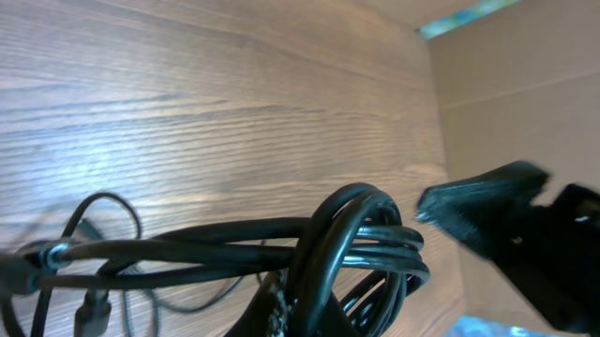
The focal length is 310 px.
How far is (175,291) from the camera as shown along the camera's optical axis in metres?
0.334

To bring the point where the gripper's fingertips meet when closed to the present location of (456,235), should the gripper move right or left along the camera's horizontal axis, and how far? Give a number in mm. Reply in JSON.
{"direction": "right", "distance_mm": 92}

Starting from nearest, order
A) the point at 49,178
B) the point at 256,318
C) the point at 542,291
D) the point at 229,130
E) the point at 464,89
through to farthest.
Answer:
the point at 256,318
the point at 542,291
the point at 49,178
the point at 229,130
the point at 464,89

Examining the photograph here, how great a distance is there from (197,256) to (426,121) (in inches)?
32.61

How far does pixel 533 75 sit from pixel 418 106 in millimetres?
264

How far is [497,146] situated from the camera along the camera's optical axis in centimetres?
77.9

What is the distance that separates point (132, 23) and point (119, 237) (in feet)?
0.763

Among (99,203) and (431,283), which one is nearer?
(99,203)

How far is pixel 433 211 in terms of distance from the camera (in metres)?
0.165

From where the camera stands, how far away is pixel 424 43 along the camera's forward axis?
87.0 centimetres

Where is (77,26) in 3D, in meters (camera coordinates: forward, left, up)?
(0.300, 0.223, 0.142)

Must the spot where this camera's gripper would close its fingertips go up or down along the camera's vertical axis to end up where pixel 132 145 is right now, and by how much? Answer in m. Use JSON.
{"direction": "up", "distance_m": 0.059}

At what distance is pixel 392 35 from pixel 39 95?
2.322 feet

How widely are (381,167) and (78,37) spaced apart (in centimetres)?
53.3

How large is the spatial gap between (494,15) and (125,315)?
975 millimetres

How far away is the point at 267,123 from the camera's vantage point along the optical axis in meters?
0.449

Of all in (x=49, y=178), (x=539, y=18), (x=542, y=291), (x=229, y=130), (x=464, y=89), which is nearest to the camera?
(x=542, y=291)

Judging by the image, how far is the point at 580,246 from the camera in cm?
16.2

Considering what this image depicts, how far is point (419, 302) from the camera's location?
2.234 ft

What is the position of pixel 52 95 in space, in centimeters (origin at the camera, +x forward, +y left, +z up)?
(28.1, 23.1, 6.9)

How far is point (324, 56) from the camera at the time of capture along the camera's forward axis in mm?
556

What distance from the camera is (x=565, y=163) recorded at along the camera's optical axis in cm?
68.1

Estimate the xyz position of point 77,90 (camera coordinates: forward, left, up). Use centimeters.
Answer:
(29.4, 21.8, 7.7)

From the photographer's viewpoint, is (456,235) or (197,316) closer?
(456,235)

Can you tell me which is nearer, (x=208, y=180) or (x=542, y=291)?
(x=542, y=291)

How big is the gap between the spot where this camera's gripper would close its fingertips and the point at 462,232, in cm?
12.7

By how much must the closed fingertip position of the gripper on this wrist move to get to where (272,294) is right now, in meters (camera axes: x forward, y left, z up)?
(-0.025, 0.006, 0.005)
